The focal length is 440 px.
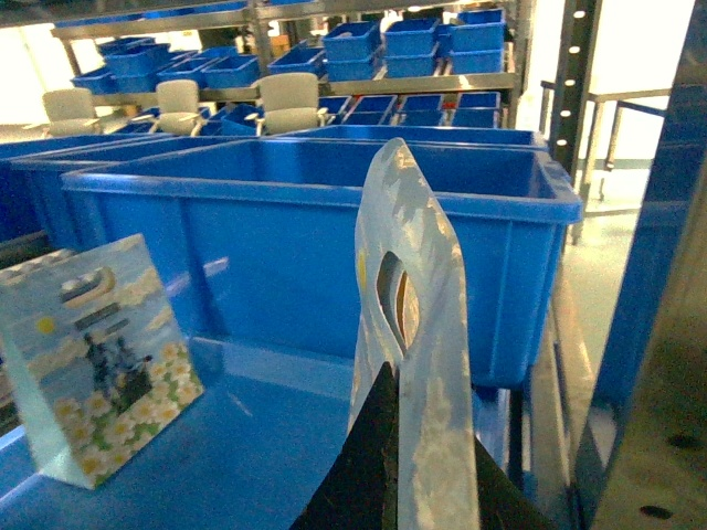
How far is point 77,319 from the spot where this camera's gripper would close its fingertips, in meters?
0.299

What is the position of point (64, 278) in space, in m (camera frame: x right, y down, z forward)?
(-0.207, 0.002, 0.305)

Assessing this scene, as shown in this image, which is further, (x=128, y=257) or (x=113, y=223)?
(x=113, y=223)

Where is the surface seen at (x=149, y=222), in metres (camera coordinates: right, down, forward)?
(-0.205, -0.051, 0.423)

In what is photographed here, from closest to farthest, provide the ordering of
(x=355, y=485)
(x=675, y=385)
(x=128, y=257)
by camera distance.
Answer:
(x=355, y=485) < (x=675, y=385) < (x=128, y=257)

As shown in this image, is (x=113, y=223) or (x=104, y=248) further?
(x=113, y=223)

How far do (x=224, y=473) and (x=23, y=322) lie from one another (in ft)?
0.566

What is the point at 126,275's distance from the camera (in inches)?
13.77

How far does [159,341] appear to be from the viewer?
37.2 cm

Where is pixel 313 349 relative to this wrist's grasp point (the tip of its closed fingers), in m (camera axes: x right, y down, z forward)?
(-0.057, 0.048, 0.322)

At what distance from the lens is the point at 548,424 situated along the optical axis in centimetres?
33.1

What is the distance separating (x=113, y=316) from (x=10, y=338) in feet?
0.228

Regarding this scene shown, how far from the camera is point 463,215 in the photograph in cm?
33.0

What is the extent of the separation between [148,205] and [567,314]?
0.465 m

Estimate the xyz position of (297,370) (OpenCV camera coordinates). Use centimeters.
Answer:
(-6.1, 9.0, 41.5)

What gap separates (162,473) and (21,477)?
96mm

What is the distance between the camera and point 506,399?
1.296 feet

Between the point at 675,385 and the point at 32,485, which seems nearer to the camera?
the point at 675,385

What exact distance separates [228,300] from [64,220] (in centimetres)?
56.5

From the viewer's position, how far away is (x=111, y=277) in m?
0.338

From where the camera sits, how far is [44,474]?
1.064ft

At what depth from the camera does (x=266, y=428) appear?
14.54 inches

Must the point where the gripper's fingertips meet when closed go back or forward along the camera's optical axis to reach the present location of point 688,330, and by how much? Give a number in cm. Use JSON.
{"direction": "forward", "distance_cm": 5.5}

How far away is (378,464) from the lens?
0.225 feet

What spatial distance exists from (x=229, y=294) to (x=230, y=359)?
67 millimetres

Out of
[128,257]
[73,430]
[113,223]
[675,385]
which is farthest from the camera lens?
[113,223]

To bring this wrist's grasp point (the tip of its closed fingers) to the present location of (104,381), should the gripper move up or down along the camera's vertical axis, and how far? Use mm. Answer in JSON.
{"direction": "down", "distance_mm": 56}
